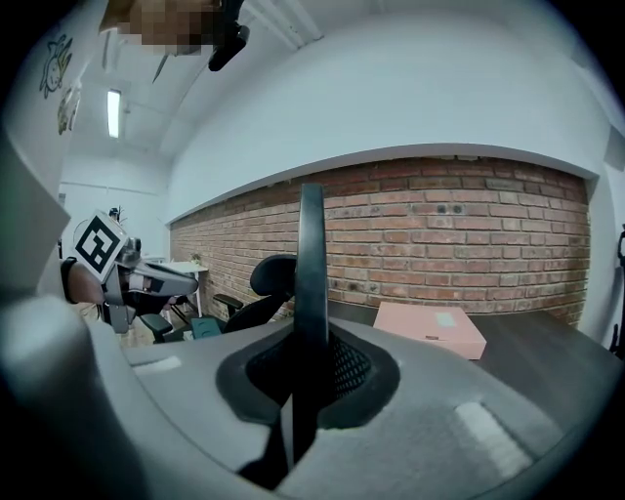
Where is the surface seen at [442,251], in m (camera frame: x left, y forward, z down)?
(-0.516, 0.482, 0.025)

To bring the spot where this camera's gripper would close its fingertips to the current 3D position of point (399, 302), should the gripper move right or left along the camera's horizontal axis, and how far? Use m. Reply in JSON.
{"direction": "right", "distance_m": 0.378}

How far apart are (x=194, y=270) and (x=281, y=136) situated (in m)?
1.478

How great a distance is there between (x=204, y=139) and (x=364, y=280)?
7.223 feet

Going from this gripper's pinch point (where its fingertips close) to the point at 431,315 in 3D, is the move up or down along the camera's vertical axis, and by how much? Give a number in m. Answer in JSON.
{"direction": "down", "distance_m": 0.176}

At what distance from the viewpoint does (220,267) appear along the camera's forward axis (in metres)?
1.244

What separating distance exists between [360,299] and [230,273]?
1.044 metres

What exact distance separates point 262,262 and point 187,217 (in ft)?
7.341

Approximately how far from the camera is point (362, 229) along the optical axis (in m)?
0.644

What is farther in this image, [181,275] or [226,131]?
[226,131]

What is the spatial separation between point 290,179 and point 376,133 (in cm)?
53.2

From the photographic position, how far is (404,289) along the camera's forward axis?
0.554 metres

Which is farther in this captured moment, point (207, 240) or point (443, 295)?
point (207, 240)

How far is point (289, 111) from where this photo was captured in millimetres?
687

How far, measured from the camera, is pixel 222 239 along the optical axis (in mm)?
1224

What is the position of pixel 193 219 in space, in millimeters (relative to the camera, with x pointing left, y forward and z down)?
(1584, 1645, -344)

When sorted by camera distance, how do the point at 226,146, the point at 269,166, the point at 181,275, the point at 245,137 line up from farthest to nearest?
1. the point at 226,146
2. the point at 245,137
3. the point at 269,166
4. the point at 181,275

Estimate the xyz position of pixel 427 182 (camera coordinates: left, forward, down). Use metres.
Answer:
(-0.476, 0.504, -0.264)

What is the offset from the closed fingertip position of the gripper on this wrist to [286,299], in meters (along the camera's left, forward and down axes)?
(0.087, 0.395, 0.138)

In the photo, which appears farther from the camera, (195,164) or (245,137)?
(195,164)

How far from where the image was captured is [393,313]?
0.429 m

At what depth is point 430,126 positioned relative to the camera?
375 mm

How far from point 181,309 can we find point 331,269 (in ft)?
7.902

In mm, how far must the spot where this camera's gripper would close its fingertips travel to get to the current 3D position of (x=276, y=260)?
323

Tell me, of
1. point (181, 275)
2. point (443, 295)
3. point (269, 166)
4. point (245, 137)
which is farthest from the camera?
point (245, 137)

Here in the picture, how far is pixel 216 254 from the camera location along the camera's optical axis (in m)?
1.286

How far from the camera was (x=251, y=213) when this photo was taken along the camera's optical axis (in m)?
1.012
